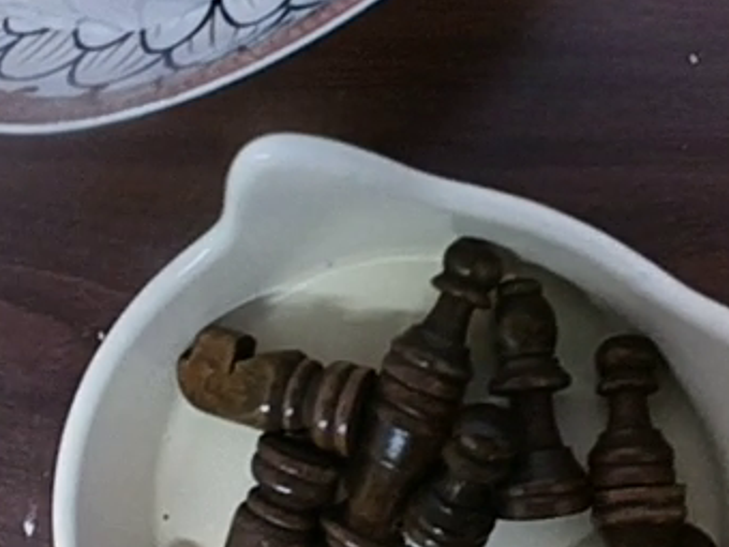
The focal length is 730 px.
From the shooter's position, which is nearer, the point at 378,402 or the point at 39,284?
the point at 378,402

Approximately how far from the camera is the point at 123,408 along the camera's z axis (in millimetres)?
130

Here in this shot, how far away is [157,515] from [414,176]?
9.0 centimetres

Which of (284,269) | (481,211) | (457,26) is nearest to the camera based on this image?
(481,211)

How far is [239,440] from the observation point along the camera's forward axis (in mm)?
143

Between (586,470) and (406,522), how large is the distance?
3.4 cm

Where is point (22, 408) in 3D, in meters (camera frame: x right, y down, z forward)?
(-0.087, 0.035, 0.170)

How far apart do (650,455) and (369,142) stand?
0.289 ft

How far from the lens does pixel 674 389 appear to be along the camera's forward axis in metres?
0.12

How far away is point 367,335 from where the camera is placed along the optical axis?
0.452 feet

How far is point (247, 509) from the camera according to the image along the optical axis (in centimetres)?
12.9

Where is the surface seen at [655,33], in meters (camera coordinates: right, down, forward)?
(0.064, -0.054, 0.147)

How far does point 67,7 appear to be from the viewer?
0.420ft

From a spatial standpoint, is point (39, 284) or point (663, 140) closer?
point (663, 140)

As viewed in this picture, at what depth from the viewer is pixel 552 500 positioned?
116mm

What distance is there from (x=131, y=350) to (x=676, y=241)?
108mm

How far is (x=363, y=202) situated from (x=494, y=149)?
0.172 ft

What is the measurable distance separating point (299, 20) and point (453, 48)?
0.139ft

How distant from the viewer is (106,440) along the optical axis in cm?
12.8

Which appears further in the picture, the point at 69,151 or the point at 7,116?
the point at 69,151

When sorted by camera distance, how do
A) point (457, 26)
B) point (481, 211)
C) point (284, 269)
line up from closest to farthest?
point (481, 211) → point (284, 269) → point (457, 26)

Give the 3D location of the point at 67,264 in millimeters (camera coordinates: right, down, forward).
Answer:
(-74, -1, 172)

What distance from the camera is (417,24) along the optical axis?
0.524 ft
